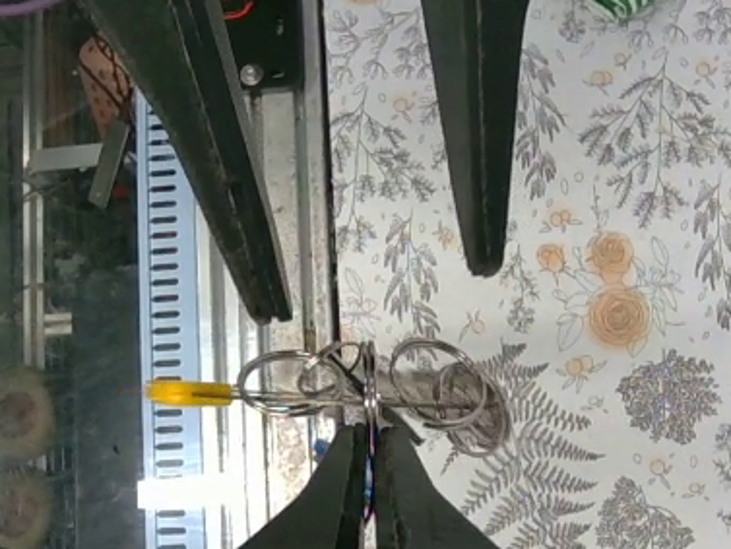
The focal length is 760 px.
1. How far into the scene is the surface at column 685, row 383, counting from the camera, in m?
0.475 m.
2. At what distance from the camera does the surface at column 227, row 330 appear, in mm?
507 mm.
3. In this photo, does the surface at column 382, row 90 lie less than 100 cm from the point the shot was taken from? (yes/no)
Yes.
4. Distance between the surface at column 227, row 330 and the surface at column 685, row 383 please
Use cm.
29.9 cm.
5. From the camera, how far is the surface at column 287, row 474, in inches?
19.2 in.
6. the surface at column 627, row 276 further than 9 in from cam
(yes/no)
Yes.
